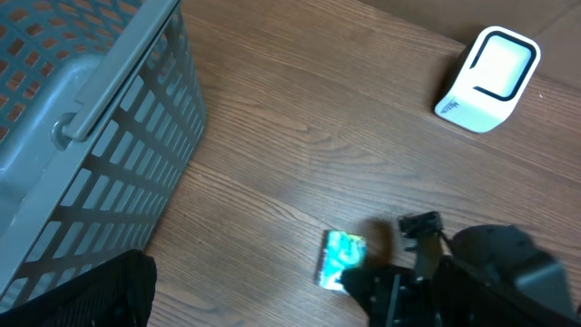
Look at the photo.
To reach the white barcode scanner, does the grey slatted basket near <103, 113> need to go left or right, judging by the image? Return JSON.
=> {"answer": "right"}
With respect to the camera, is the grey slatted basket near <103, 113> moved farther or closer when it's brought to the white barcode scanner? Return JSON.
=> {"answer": "farther"}
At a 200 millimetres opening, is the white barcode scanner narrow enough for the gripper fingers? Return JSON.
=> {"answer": true}
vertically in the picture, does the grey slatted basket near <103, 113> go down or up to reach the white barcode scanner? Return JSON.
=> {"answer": "up"}
